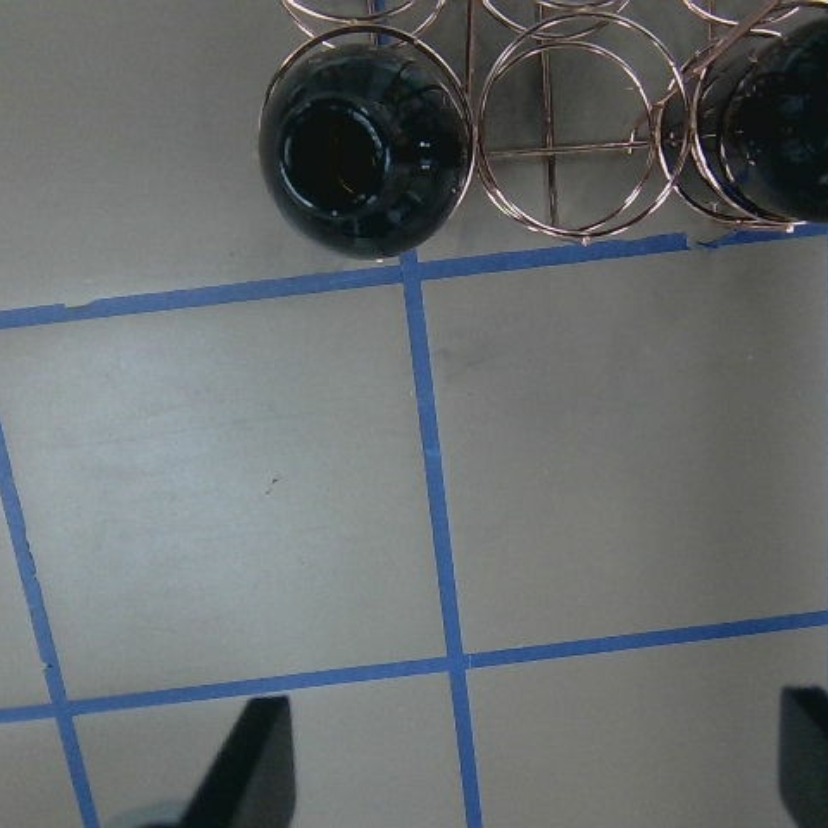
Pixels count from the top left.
remaining TCP advance to the bottle at 366,137? Use centimeters.
3.1 cm.
State the up/down offset of the bottle at 366,137 from the gripper's pointing line in the gripper frame. Use centimeters.
Up 11.9 cm.
Align with the bottle at 366,137: left or right?
Left.
